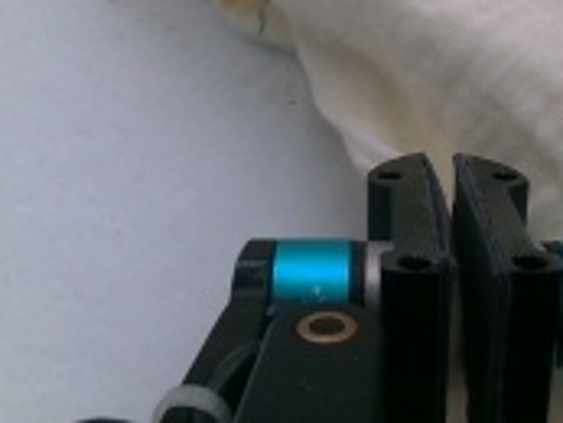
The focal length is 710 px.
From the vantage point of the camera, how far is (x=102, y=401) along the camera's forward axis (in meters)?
0.13

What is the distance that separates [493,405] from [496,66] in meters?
0.06

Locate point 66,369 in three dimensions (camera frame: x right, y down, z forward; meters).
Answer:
(-0.037, 0.028, 0.131)

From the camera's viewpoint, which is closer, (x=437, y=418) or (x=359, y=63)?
(x=437, y=418)

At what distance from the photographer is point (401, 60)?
0.399ft

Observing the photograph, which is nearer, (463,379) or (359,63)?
(463,379)

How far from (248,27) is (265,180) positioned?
43 mm

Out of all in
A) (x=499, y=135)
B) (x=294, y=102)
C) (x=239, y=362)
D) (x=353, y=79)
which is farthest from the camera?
(x=294, y=102)

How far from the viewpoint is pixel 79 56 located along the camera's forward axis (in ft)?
0.56

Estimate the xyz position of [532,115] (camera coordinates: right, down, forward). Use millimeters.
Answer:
(41, -16, 110)

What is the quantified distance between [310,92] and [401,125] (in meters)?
0.03

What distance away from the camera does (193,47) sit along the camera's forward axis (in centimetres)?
16.7

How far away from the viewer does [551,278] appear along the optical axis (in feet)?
0.24

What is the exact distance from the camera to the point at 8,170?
15.5 cm

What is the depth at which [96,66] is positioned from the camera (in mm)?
167

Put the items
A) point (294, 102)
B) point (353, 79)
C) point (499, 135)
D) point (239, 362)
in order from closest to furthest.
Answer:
point (239, 362), point (499, 135), point (353, 79), point (294, 102)

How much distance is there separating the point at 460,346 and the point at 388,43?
5.9 cm

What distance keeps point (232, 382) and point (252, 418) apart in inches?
0.52

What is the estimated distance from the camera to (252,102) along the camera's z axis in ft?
0.52

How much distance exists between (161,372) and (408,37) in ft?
0.24

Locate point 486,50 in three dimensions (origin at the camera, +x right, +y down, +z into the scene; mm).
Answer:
(34, -27, 112)

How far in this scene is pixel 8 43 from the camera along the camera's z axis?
0.17 m
